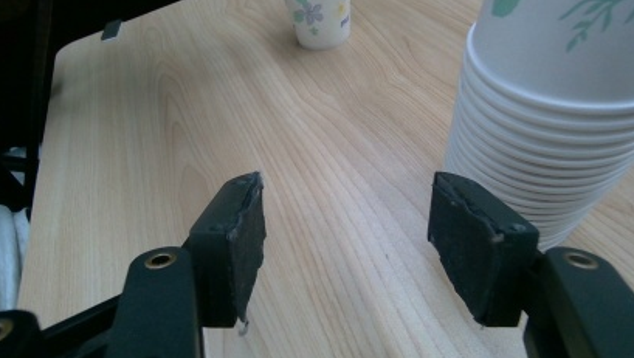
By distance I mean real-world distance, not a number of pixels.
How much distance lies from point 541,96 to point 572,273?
6.7 cm

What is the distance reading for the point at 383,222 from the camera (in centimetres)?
20.4

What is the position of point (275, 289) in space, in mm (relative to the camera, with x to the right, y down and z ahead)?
(-24, 62, 191)

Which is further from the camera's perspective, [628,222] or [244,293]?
[628,222]

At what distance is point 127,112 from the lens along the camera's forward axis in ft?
1.070

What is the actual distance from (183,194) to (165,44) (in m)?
0.241

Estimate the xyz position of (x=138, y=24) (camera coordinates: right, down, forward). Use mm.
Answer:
(-235, -205, 444)

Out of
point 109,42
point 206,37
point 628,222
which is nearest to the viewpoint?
point 628,222

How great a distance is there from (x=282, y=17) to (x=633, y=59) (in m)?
0.354

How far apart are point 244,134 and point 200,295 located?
0.712ft

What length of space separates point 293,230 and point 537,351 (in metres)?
0.158

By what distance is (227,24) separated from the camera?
400 millimetres

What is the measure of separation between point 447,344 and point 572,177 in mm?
93

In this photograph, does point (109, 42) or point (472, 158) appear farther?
point (109, 42)

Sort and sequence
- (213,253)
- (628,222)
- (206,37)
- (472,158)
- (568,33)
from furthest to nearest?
(206,37), (628,222), (472,158), (568,33), (213,253)

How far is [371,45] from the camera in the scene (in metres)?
0.319

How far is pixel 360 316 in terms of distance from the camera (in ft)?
0.568

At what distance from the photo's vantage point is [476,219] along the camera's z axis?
0.075 meters

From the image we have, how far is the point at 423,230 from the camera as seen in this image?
0.196m

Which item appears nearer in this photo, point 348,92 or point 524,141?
point 524,141

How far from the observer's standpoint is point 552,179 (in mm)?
127

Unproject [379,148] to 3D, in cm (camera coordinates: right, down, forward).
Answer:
(4.4, -2.2, 24.0)

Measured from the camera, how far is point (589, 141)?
10.9cm
